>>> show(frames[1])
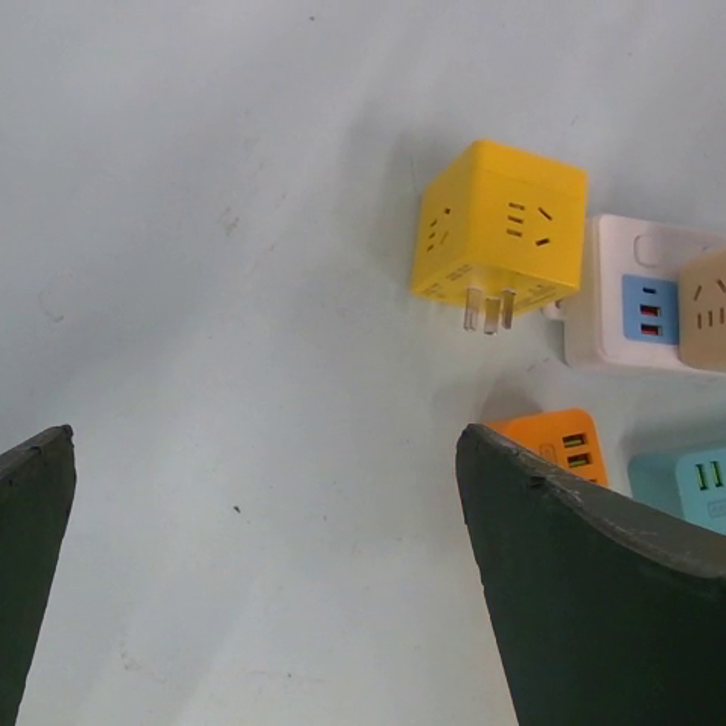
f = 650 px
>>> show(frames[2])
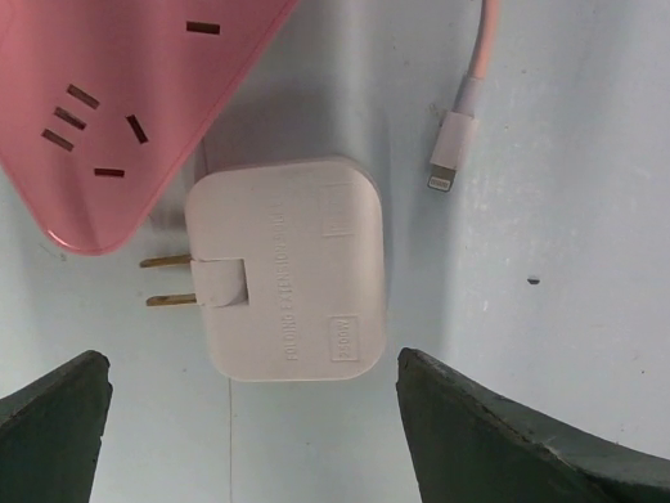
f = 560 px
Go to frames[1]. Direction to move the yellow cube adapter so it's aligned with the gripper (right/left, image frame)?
left
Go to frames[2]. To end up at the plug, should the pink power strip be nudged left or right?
right
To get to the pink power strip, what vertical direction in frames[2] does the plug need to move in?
up
